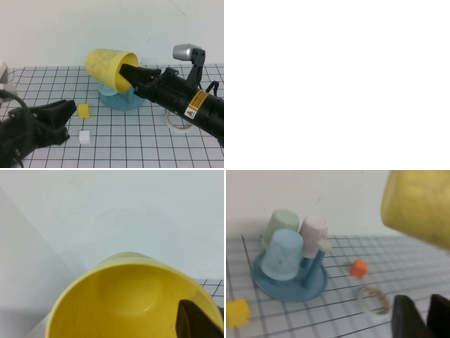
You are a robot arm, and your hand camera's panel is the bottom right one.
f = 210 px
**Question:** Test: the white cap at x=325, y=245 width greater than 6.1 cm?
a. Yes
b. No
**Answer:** b

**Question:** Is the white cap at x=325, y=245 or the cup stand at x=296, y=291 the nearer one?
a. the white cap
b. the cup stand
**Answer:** a

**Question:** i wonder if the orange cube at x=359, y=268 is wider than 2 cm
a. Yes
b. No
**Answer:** a

